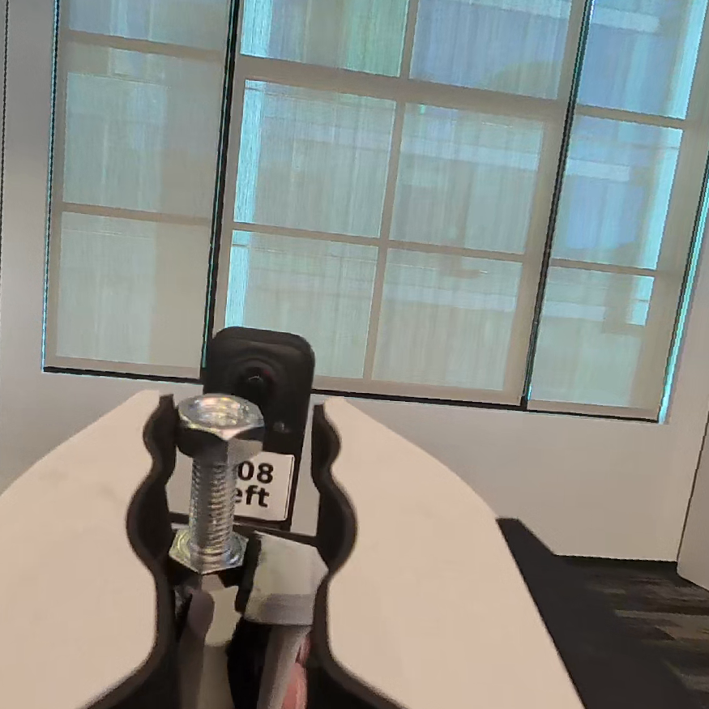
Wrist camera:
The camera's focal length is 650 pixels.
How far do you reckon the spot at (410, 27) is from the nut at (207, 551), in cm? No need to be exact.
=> Around 325cm.
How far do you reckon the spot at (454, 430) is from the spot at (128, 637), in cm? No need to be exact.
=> Around 310cm.
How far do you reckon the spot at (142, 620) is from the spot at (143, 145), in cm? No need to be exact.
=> Around 299cm.
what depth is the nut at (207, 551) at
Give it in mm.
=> Close to 133mm.
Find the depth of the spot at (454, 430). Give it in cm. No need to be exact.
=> Approximately 311cm.
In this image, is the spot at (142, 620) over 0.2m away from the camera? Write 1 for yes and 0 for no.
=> 0
